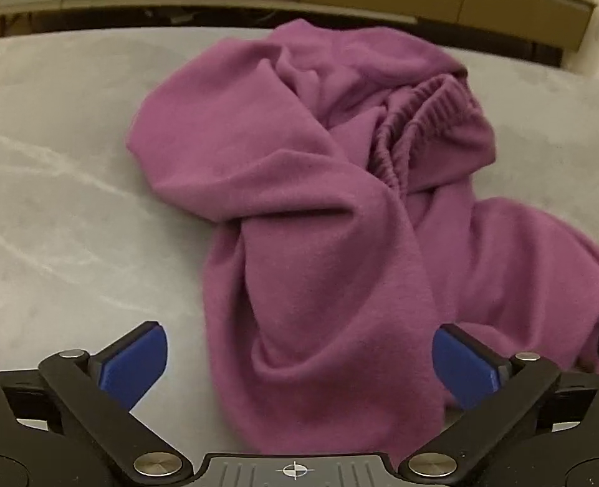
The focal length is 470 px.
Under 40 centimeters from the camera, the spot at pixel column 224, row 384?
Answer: Yes.
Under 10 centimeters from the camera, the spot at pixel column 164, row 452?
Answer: Yes.
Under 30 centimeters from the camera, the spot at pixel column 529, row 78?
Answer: No.
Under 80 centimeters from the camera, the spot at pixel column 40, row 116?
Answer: Yes.
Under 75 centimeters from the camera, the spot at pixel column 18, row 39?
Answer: Yes.
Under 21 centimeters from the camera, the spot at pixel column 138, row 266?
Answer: No.
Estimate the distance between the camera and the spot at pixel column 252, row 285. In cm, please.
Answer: The camera is 22.7 centimeters from the spot at pixel column 252, row 285.
